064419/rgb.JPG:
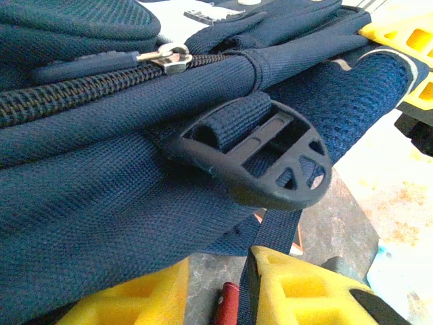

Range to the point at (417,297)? ~574 millimetres
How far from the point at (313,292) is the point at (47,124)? ~75 millimetres
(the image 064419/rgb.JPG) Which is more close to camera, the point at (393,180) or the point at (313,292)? The point at (313,292)
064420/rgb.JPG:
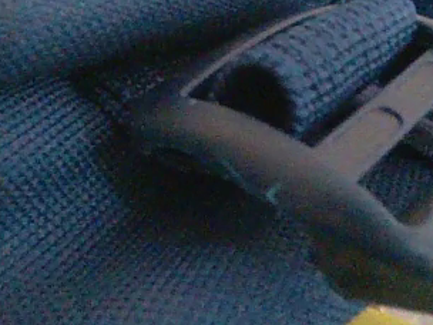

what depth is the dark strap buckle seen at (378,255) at ~57 millimetres
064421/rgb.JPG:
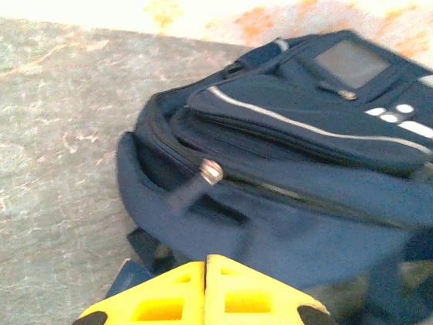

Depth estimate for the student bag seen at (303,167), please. ~210 millimetres
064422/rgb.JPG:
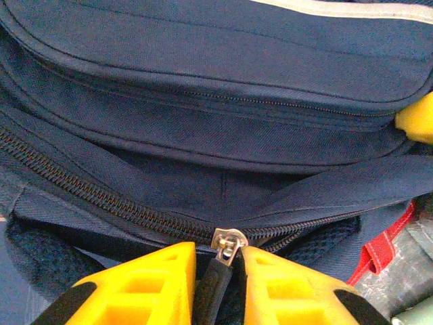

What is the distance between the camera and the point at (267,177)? ~139 millimetres
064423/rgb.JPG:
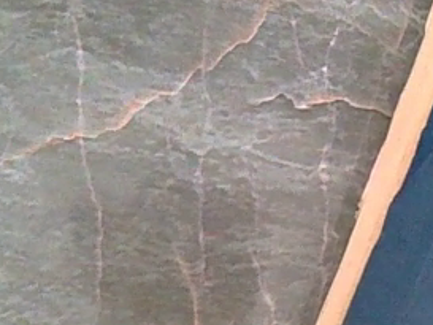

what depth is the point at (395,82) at ~108 millimetres
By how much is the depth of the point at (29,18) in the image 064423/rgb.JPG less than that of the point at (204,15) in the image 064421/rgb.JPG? 360 millimetres
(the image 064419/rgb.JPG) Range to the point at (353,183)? ~668 millimetres
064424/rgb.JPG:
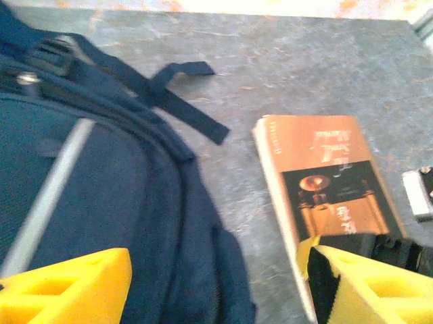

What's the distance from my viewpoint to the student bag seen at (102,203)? ~183 millimetres
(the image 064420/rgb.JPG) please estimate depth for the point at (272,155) ~61 millimetres
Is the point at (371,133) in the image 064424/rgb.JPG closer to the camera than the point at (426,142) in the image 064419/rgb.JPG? No
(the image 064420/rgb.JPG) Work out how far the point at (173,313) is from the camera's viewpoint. ~64 millimetres
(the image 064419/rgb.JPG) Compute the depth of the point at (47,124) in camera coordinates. ~55 millimetres
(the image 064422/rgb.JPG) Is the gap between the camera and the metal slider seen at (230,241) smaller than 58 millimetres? No
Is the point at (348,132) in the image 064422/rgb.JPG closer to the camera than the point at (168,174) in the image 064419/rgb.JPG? No
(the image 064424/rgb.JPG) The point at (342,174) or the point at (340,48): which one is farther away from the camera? The point at (340,48)
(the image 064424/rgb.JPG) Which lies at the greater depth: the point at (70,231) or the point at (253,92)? The point at (253,92)
